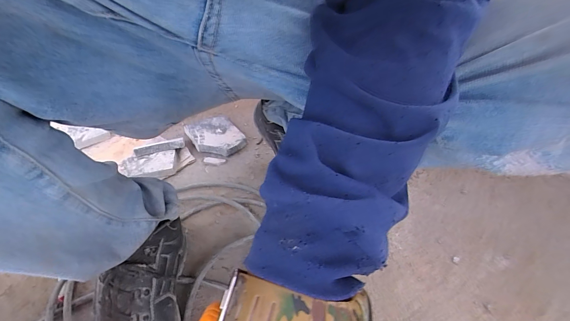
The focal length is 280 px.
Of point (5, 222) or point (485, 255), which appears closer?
point (5, 222)

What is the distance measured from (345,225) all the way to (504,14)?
171mm

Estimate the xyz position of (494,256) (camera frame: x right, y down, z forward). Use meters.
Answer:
(0.338, 0.156, 0.457)

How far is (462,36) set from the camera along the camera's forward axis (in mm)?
149

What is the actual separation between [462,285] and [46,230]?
0.512m

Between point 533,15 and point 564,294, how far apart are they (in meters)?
0.467

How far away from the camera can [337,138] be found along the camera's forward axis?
0.135 meters

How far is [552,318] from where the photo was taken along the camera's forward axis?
0.391 m

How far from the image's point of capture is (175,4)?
0.186 m

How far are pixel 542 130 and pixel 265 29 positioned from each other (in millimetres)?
177

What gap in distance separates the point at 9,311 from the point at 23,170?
423 millimetres

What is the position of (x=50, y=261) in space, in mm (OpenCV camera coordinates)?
(-188, 81, 226)

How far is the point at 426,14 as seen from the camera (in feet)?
0.457

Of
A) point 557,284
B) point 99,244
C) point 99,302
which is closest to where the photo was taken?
point 99,244

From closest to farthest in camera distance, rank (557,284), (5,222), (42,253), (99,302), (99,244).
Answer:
(5,222) < (42,253) < (99,244) < (99,302) < (557,284)

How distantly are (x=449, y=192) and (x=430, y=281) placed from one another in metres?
0.221

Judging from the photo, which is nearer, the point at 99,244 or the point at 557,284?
the point at 99,244

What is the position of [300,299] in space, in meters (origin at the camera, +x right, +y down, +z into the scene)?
(0.007, 0.059, 0.121)

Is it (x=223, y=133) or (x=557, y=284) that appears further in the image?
(x=223, y=133)

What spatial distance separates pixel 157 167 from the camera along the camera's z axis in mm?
642

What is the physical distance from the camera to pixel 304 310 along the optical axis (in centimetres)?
12.0

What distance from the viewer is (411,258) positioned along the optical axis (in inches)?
18.31

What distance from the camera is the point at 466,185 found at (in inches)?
21.93
